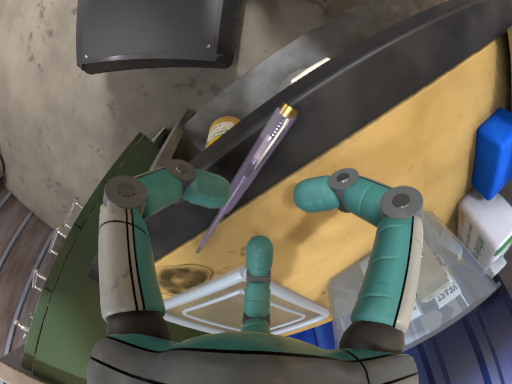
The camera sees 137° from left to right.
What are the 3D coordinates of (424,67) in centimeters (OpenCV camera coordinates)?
(11.6, -8.6, 9.7)

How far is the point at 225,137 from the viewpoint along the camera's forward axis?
5.47 inches

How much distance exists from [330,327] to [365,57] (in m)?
0.622

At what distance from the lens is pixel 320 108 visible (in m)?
0.115

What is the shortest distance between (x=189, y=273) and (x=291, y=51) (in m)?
0.585

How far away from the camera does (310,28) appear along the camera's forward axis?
0.602m

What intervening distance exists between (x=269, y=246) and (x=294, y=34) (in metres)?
0.783

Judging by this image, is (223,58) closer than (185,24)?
No

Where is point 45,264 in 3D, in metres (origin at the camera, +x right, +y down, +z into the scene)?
(-1.433, 0.493, 0.887)

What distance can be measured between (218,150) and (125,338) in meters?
0.114

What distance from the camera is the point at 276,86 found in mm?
564

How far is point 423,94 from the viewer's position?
0.360 feet

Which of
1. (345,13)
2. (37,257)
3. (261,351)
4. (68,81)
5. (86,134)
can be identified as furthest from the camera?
(37,257)

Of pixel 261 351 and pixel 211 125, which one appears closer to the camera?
pixel 261 351

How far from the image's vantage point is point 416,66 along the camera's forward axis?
97mm

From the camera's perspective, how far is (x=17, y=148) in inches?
25.96

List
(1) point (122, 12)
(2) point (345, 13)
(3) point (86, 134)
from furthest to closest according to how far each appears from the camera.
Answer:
(3) point (86, 134) → (2) point (345, 13) → (1) point (122, 12)

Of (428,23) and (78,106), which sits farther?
(78,106)

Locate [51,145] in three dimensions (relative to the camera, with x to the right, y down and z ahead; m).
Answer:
(-1.046, -0.238, 0.718)

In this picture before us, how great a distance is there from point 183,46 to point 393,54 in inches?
19.46

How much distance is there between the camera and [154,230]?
16.4 centimetres

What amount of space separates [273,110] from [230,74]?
2.297 feet

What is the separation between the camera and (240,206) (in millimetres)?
157
